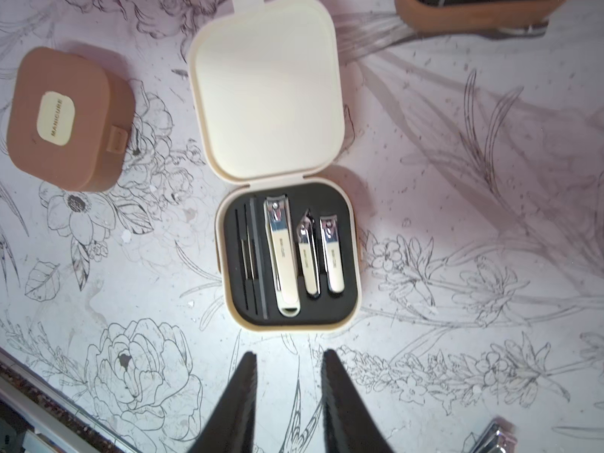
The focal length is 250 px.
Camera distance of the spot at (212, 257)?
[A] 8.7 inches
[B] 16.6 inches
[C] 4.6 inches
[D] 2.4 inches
[A]
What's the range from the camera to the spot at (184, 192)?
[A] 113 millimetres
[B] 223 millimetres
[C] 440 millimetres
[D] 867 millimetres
[B]
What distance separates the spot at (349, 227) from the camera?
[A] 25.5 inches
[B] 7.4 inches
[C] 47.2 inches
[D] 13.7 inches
[B]
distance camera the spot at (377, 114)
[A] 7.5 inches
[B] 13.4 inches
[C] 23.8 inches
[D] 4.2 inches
[A]
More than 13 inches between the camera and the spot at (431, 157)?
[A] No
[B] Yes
[A]
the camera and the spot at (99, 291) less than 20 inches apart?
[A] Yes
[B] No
[A]
